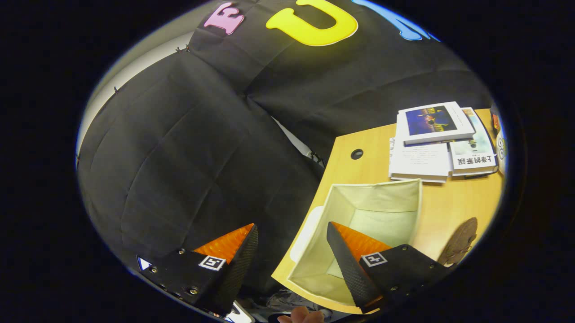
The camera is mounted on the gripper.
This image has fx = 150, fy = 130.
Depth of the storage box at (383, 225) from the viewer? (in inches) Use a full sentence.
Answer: The depth of the storage box at (383, 225) is 12.0 in.
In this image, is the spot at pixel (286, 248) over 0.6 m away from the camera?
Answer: yes
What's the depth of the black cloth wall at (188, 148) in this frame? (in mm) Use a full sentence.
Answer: Seen from the camera, the black cloth wall at (188, 148) lies at a depth of 572 mm.
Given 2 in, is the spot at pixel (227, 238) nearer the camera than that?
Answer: no
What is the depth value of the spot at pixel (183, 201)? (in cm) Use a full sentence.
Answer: In camera coordinates, the spot at pixel (183, 201) has a depth of 53.7 cm.
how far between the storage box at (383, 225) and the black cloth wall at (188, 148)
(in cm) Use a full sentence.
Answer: The estimated distance from the black cloth wall at (188, 148) to the storage box at (383, 225) is 82.8 cm.
